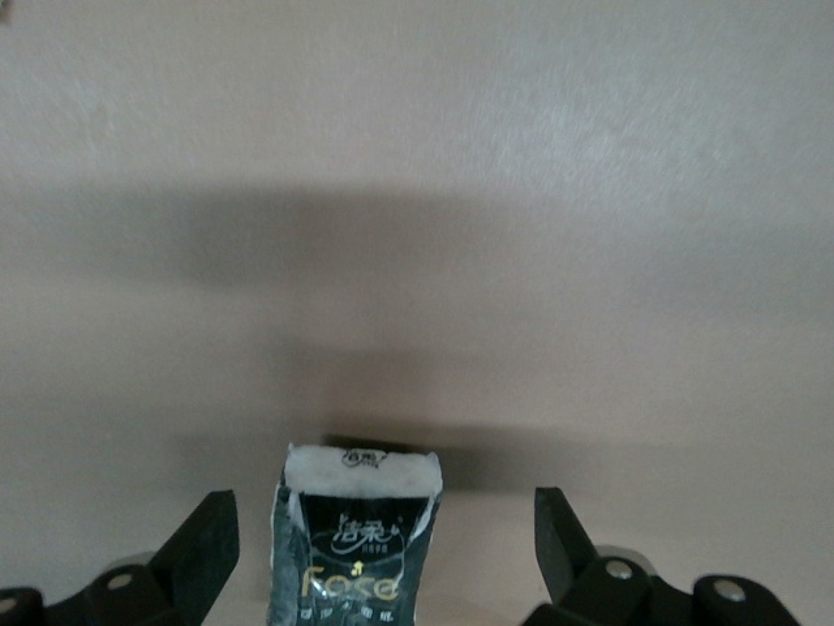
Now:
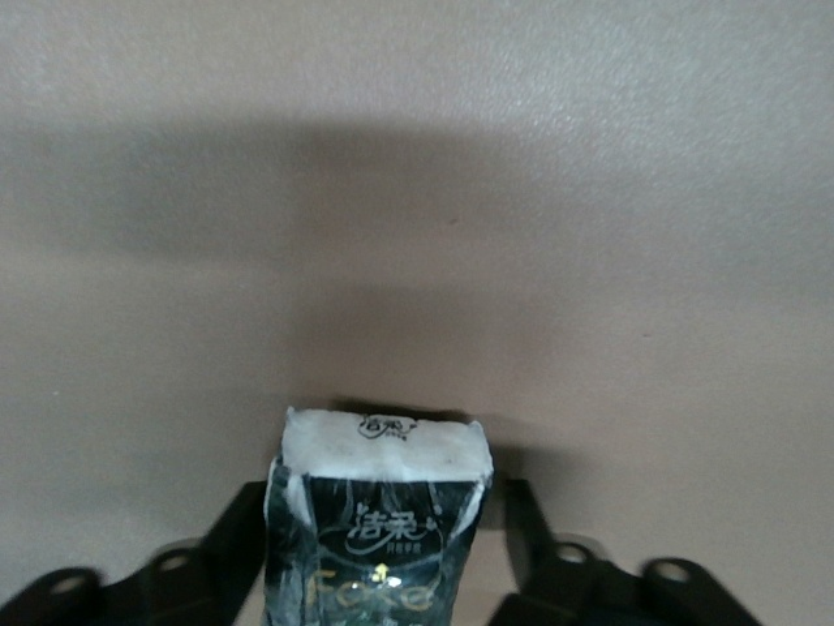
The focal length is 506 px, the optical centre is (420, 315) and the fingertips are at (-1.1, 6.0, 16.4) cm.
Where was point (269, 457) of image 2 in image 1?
[272, 482]
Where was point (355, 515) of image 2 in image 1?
[338, 523]
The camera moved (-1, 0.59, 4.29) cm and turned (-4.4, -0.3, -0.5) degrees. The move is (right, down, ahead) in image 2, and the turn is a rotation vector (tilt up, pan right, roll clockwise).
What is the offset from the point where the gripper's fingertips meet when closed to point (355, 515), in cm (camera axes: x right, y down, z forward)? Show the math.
Same point in image 1: (338, 523)
Lens distortion: small
Corrected for the turn = (338, 523) rotated by (4.4, 0.3, 0.5) degrees = (341, 478)
Disparity in y = 478 - 515 = -37 px
Pixels from centre = 478 - 315 = 163 px
Depth = (focal length * move down - pixels from centre * move ahead) / disparity = (506 * 0.59 - 163 * 4.29) / (-37) = (298.54 - 699.27) / (-37) = -400.73 / (-37) = 10.8 cm
Right of the camera = (x - centre x) * depth / focal length = (355 - 420) * 10.8 / 506 = -1.4 cm
Down from the camera = (y - centre y) * depth / focal length = (515 - 315) * 10.8 / 506 = 4.3 cm
Offset = (right, down, depth) - fingertips = (-1.4, 4.3, 10.8) - (-1.1, 6.0, 16.4) = (-0.3, -1.7, -5.6) cm
Between the fingers? no
